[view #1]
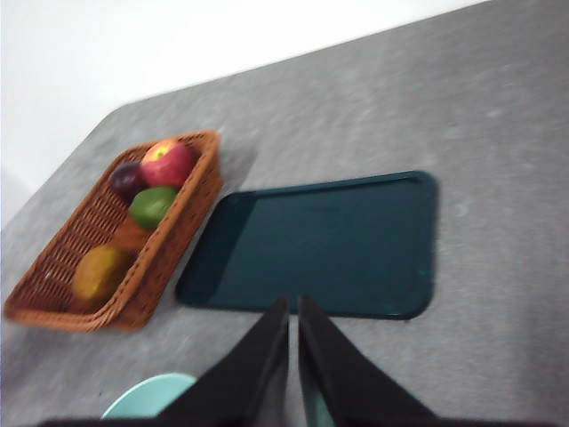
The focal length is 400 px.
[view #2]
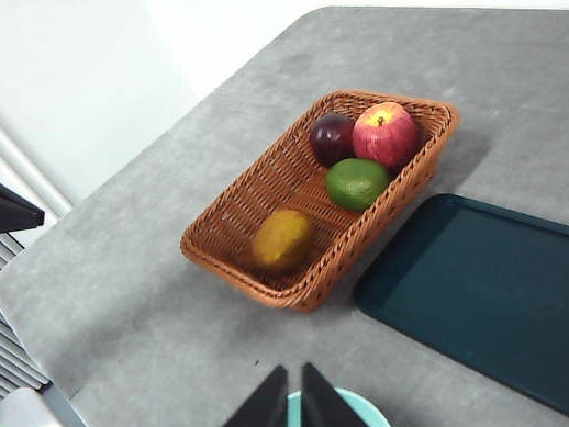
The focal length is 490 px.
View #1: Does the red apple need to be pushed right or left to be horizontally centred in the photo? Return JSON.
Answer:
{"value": "right"}
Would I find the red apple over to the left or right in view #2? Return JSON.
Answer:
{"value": "right"}
